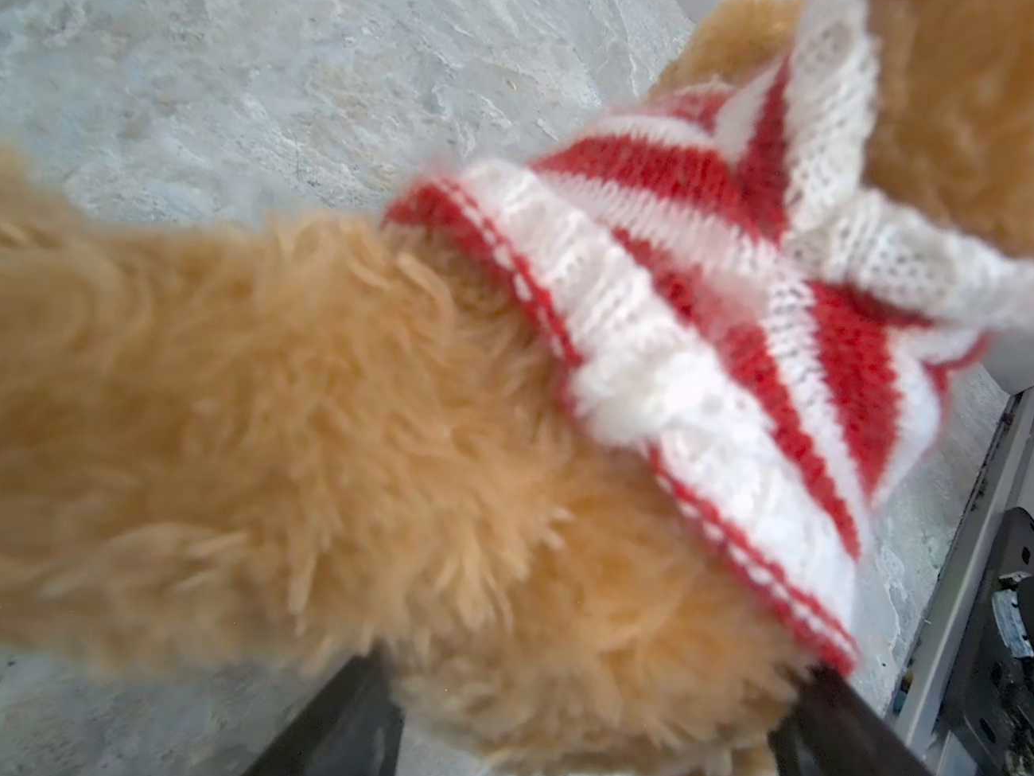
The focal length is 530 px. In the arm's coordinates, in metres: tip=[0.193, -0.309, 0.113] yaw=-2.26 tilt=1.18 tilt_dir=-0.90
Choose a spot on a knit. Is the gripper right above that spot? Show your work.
Knit: pixel (760, 314)
Where the gripper would land: (422, 722)
Gap right in the image ≈ -0.006 m, after correcting for the viewing angle (in raw pixels, the point is right of the landing spot)
Gap up in the image ≈ 0.025 m
Image right, in the arm's axes = (cos(yaw), sin(yaw)) = (cos(-2.26), sin(-2.26)) = (-0.636, -0.772)
Image up, in the arm's axes = (-sin(yaw), cos(yaw)) = (0.772, -0.636)
Move = gap right × image right + gap up × image up = -0.006 × (-0.636, -0.772) + 0.025 × (0.772, -0.636) = (0.023, -0.011) m
New position = tip + move = (0.193, -0.309) + (0.023, -0.011) = (0.216, -0.320) m
Length of the move = √(0.023² + (-0.011)²) = 0.025 m
Lined up (within 0.02 m)? 0.025 ≥ 0.02, so no
